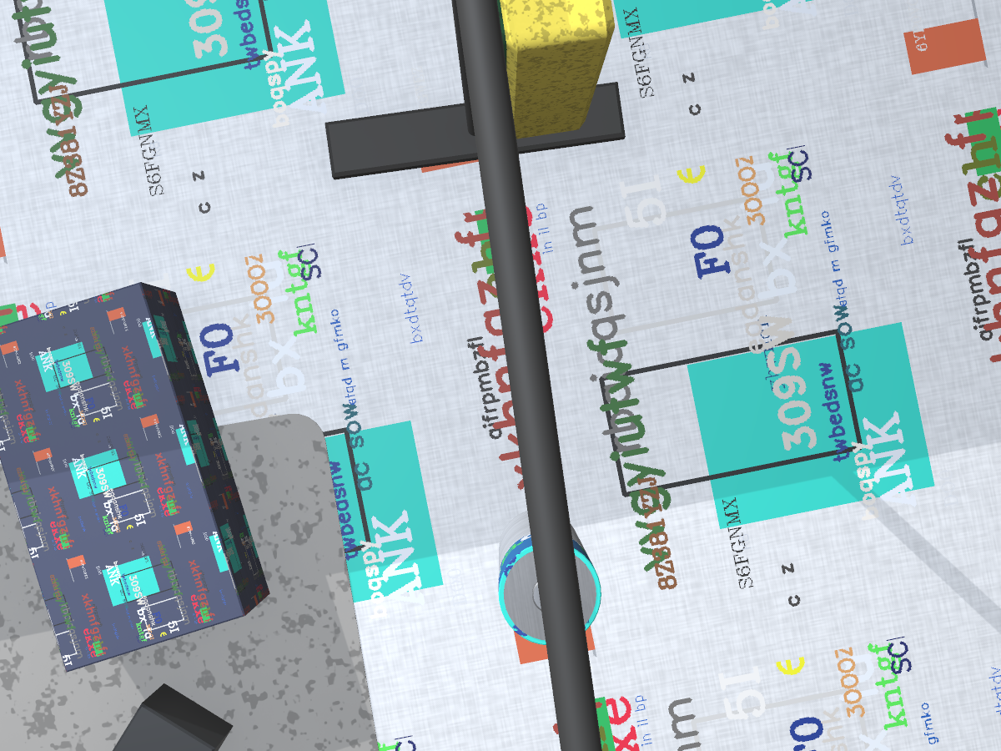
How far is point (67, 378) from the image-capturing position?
1.996 ft

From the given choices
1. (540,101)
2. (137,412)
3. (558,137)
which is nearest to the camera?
(540,101)

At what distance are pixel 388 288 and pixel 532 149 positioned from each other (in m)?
0.109

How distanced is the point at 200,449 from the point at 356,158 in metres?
0.176

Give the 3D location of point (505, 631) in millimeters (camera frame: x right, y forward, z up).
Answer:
(3, 675, -140)

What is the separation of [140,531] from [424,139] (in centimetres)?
25.2

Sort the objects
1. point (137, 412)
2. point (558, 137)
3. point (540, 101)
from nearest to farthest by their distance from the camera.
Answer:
point (540, 101)
point (137, 412)
point (558, 137)

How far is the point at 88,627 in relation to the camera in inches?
23.90

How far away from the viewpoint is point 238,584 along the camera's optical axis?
0.615m

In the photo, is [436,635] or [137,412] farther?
[436,635]

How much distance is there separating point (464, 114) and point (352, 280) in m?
0.108

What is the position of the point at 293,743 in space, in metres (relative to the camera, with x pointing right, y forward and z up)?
(-0.113, 0.674, -0.201)

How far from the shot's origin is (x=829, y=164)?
67.8 centimetres

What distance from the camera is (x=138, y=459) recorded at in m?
0.608

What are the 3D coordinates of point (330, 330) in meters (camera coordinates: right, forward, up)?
(-0.093, 0.677, 0.024)

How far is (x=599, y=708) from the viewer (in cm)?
67.5

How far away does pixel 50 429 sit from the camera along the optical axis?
0.608 meters

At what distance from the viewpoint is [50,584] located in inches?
23.91

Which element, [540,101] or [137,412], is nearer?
[540,101]

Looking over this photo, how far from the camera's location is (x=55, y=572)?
1.993 ft

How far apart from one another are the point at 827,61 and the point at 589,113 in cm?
13.6

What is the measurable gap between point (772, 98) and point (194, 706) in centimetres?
45.7
